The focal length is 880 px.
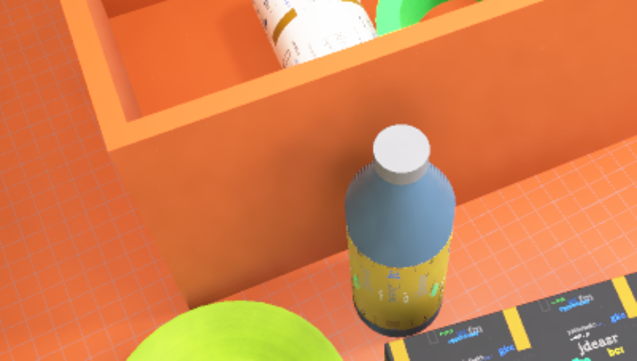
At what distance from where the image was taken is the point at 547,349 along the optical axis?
54.0 centimetres

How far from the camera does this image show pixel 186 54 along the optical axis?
75.8 centimetres

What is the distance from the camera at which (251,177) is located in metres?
0.527

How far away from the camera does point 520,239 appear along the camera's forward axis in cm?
65.6

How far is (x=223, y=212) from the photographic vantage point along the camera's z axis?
548 mm

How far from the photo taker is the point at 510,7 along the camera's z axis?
486mm

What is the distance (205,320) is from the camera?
625 mm

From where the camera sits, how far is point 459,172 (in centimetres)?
62.7
